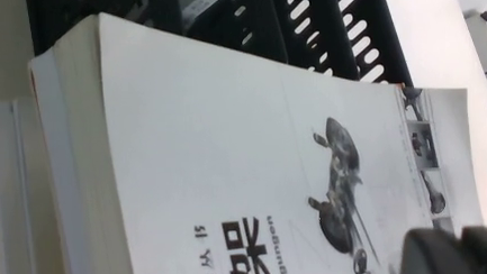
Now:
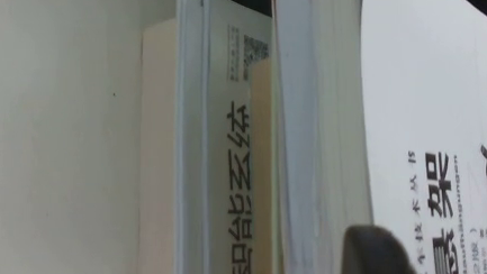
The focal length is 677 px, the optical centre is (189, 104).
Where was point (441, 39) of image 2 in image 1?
[229, 103]
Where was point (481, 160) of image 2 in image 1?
[311, 212]
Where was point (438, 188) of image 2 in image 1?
[245, 256]
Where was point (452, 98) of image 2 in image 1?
[256, 159]
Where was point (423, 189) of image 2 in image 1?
[222, 261]
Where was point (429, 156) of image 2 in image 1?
[227, 225]
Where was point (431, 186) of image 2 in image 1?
[234, 257]
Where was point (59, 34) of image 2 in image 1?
out of view
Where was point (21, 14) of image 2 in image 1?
out of view
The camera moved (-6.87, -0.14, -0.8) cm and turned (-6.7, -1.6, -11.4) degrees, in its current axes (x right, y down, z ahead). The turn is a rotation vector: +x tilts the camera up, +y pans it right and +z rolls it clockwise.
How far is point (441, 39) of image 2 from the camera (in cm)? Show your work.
Same point in image 1: (229, 103)
Lens distortion: small
With the camera's turn undone = (229, 103) rotated by (6.7, 1.6, 11.4) degrees = (256, 34)
Shift in x = 256 - 441 = -185 px
Pixels from centre = 256 - 189 = 67 px
Depth = (focal length * move right - pixels from centre * move ahead) / shift = (677 * (-6.87) - 67 * (-0.8)) / (-185) = (-4650.99 - (-53.6)) / (-185) = -4597.39 / (-185) = 24.9 cm
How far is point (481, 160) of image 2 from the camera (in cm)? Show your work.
Same point in image 1: (311, 212)
Lens distortion: small
With the camera's turn undone = (311, 212) rotated by (6.7, 1.6, 11.4) degrees = (313, 156)
Shift in x = 313 - 481 = -168 px
Pixels from centre = 313 - 189 = 124 px
Depth = (focal length * move right - pixels from centre * move ahead) / shift = (677 * (-6.87) - 124 * (-0.8)) / (-168) = (-4650.99 - (-99.2)) / (-168) = -4551.79 / (-168) = 27.1 cm
